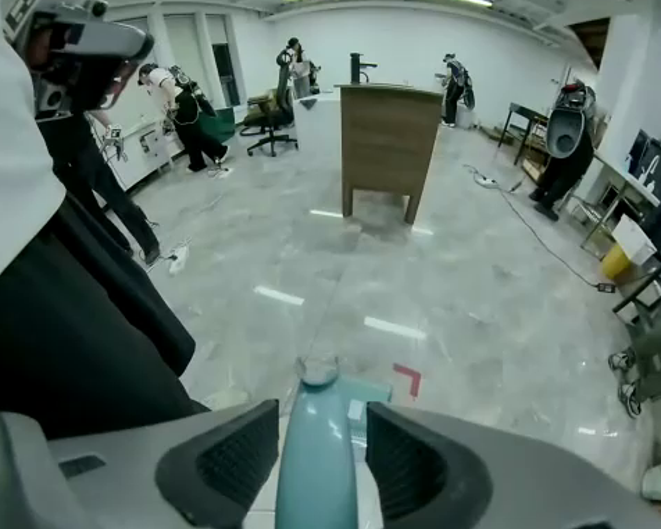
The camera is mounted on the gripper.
I'm trying to figure out if the spot at pixel (489, 142) or the spot at (388, 152) is closer to the camera. Which?
spot at (388, 152)

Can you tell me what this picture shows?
A wide-angle view over a gripper with a pale teal object between its dark jaws, in a bright room with a shiny grey floor where several people stand around among desks and equipment.

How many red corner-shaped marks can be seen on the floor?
There is one red corner-shaped mark on the floor.

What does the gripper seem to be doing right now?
It seems to be holding or reaching for a pale teal object between its jaws.

